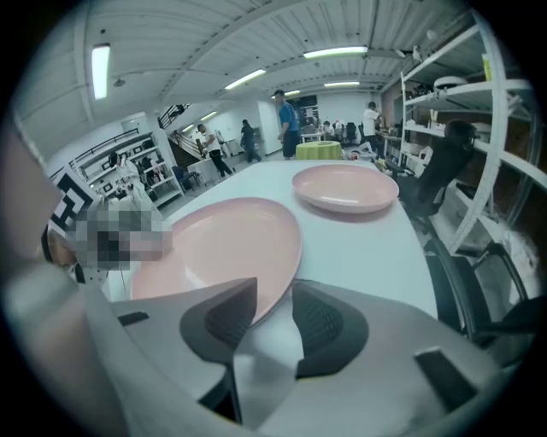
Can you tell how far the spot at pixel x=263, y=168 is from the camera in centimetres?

About 59.8cm

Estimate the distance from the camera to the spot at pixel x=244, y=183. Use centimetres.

About 47.1cm

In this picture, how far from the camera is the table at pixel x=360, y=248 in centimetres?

About 16.8cm

